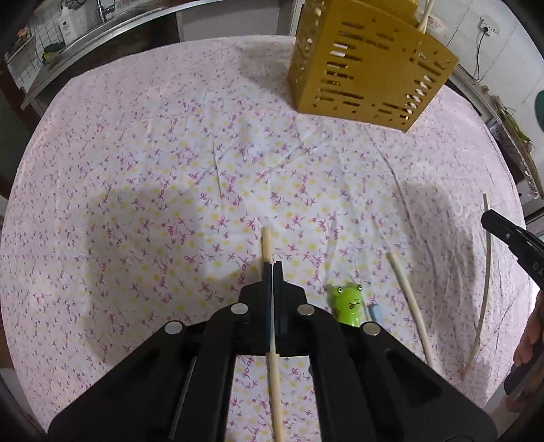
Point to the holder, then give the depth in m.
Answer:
(367, 64), 0.133 m

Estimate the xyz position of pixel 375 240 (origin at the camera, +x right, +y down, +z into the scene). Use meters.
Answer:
(0.084, 0.019, 0.154)

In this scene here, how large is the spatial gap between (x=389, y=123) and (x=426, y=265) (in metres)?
0.163

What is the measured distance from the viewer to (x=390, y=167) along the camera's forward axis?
0.602ft

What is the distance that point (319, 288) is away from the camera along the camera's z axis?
0.137 metres

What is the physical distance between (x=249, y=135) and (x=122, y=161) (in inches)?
4.63

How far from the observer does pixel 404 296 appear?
0.141 meters

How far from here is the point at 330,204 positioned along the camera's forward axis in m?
0.159

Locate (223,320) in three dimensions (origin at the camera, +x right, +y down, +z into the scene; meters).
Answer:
(-0.017, 0.037, 0.066)

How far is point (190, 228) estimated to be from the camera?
5.46 inches

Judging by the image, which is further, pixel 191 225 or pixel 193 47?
pixel 193 47

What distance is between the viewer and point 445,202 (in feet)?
0.598

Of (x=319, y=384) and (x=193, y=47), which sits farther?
(x=193, y=47)

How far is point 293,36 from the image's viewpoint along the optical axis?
263 mm

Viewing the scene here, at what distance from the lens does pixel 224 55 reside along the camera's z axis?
216mm

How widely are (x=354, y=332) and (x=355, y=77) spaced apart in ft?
0.637

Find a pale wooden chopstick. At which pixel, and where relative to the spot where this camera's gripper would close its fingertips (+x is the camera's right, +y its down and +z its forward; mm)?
(266, 242), offset (-3, -17, 10)

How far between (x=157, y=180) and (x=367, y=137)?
0.667 feet

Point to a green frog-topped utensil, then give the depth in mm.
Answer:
(348,301), 124 mm

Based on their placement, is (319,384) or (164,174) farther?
(164,174)
